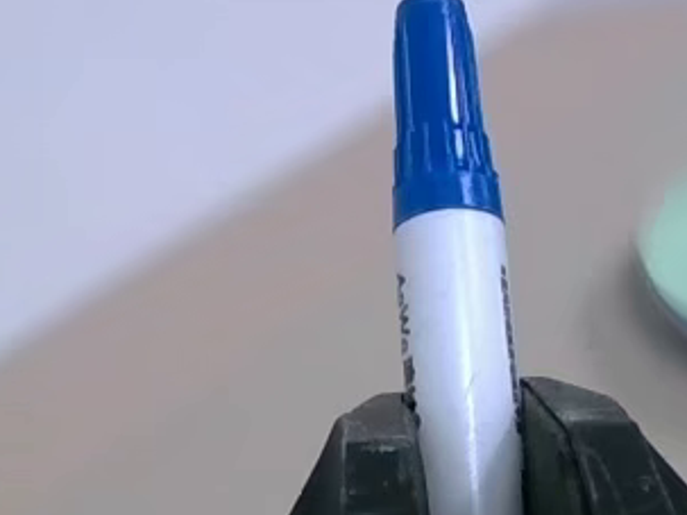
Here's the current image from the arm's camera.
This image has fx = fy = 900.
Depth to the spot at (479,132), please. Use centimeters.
11 centimeters.
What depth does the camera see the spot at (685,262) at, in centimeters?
39 centimeters.
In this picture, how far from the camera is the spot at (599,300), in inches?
16 inches.
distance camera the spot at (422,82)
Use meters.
0.11 meters.
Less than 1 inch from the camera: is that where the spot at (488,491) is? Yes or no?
No.
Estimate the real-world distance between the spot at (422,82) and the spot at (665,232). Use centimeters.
33 centimeters.
